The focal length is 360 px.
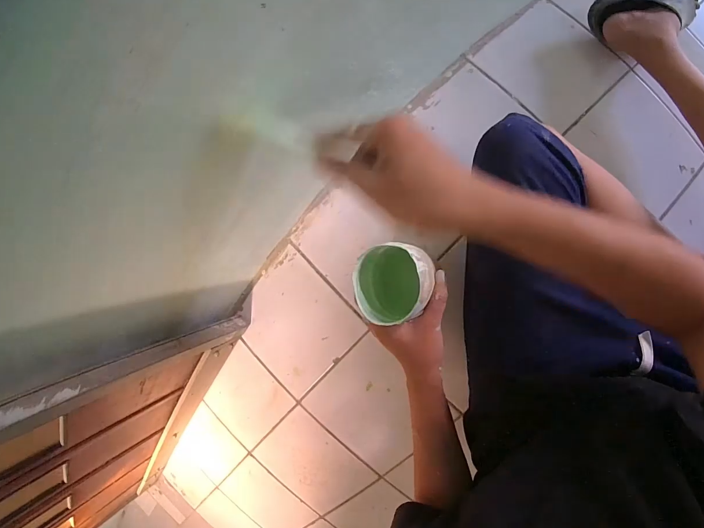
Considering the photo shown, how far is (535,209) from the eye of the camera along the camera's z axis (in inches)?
8.55

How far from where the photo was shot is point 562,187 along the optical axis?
1.144ft

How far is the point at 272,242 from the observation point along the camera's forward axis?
1.988ft

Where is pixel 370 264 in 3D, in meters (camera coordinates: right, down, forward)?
(0.024, 0.001, 0.443)

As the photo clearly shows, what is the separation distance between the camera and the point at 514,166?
36.1 cm

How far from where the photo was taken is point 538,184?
35.1cm

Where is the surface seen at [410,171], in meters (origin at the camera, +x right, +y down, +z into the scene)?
(0.038, -0.062, 0.230)

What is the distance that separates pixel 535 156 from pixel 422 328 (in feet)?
0.802

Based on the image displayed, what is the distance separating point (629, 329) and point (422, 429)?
0.986ft

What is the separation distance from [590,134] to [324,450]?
2.432 feet

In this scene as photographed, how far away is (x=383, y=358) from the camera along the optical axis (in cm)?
59.0

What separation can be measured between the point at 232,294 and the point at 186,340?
130 millimetres

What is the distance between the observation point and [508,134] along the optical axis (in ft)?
1.224

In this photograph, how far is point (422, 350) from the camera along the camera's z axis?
1.389 feet

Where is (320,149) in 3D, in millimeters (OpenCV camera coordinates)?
(-28, -92, 280)

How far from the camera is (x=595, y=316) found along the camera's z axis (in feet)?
1.121
